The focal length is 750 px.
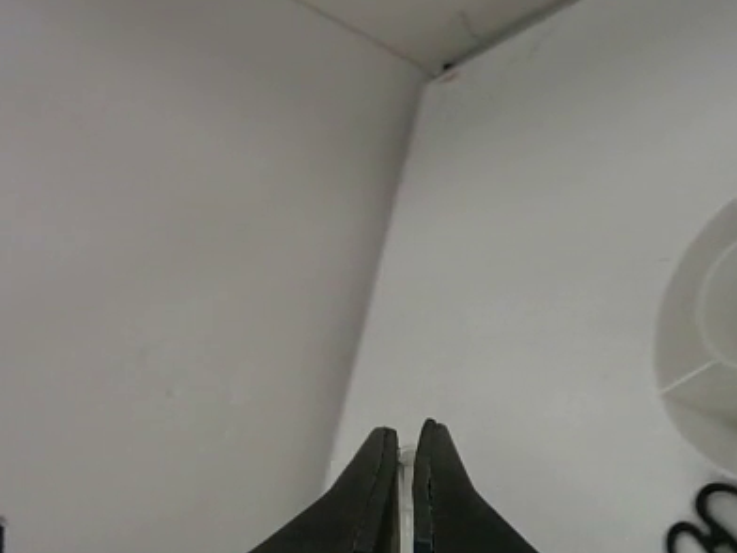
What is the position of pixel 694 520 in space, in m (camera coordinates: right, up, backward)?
(0.188, -0.140, -0.401)

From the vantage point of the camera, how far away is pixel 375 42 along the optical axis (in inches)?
36.13

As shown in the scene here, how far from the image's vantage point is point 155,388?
0.76m

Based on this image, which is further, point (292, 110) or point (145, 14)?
point (292, 110)

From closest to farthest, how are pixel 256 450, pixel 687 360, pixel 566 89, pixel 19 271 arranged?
pixel 687 360 → pixel 566 89 → pixel 19 271 → pixel 256 450

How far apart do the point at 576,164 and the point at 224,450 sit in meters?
0.46

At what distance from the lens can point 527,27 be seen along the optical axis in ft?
2.56

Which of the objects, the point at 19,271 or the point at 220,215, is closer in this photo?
the point at 19,271

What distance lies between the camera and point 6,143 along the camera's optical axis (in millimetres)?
730

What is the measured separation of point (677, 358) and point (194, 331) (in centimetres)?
54.1

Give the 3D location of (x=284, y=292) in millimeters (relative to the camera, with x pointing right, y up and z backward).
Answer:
(-90, -19, -833)

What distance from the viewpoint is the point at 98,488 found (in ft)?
2.37

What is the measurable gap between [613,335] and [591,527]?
133 mm

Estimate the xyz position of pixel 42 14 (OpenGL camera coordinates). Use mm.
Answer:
(-308, 247, -760)

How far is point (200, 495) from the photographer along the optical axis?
0.76m

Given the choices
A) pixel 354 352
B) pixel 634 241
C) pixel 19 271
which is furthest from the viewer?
pixel 354 352

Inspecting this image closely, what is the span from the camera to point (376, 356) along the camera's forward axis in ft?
2.57

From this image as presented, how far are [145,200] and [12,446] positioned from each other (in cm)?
26.6

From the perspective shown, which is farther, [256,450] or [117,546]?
[256,450]

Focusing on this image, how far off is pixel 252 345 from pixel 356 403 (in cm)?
12.7

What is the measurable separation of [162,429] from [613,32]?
562 millimetres

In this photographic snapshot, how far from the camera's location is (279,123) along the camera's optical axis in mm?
856

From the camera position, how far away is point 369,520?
0.304 ft
